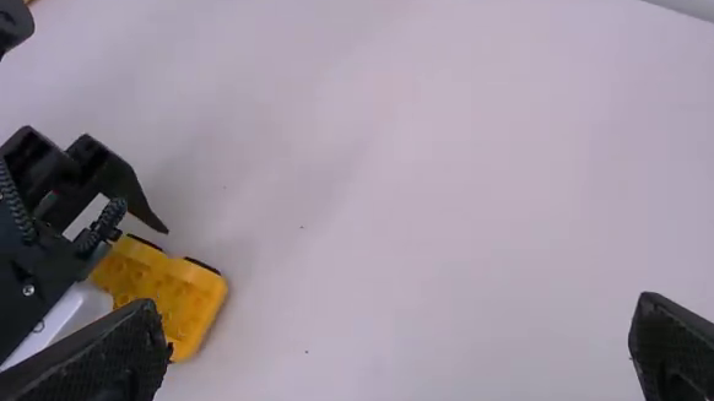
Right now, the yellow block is 10.0 inches from the gripper tips.
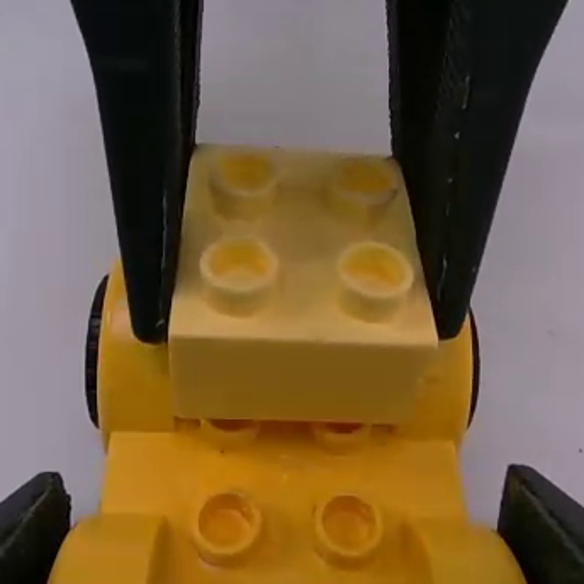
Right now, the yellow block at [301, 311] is 1.2 inches from the gripper tips.
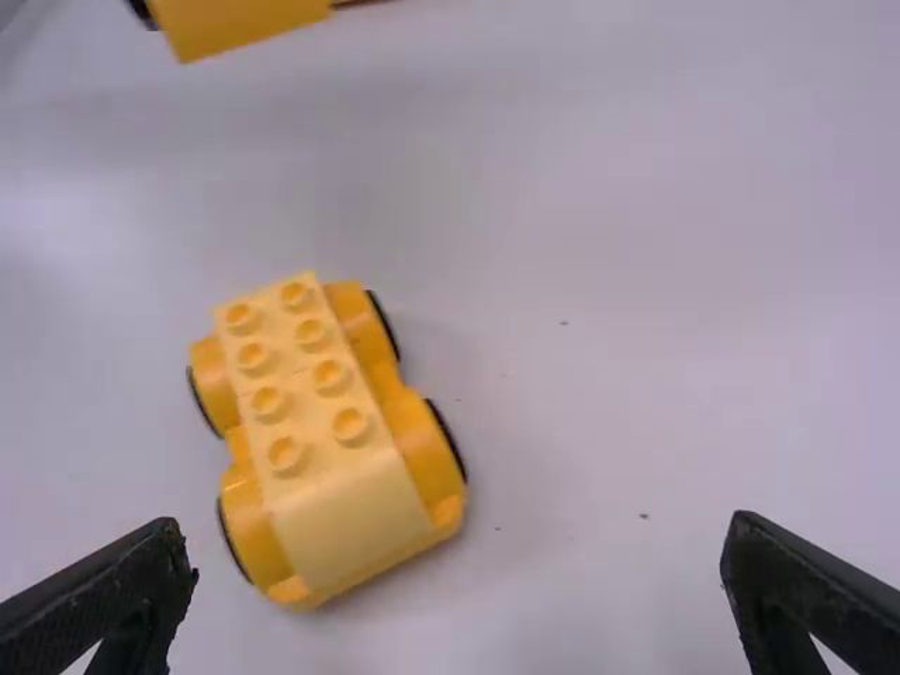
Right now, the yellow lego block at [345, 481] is 1.6 inches from the gripper tips.
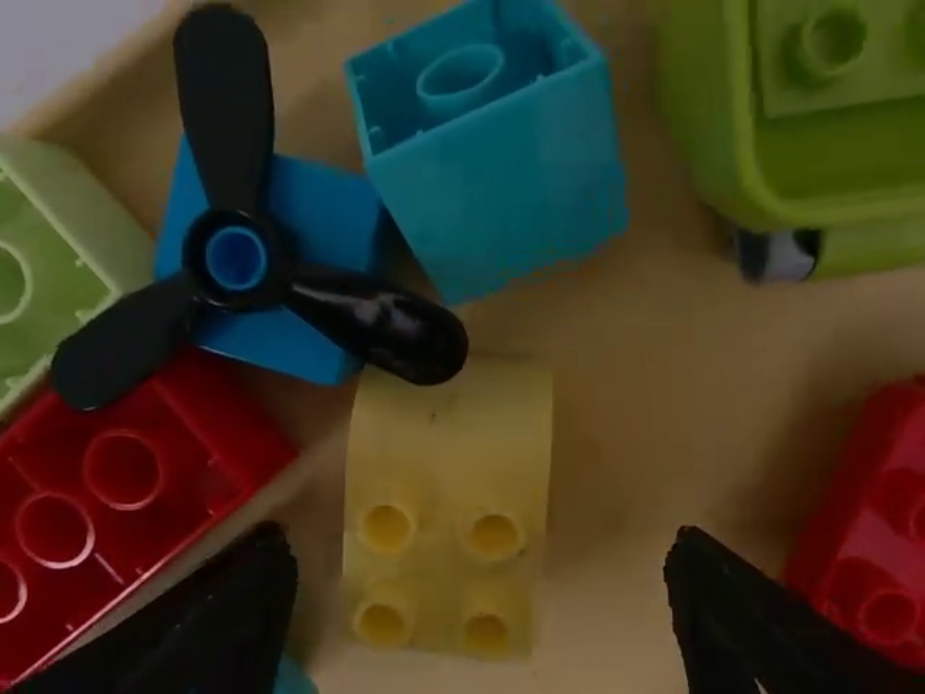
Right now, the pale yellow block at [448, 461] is 0.8 inches from the gripper tips.
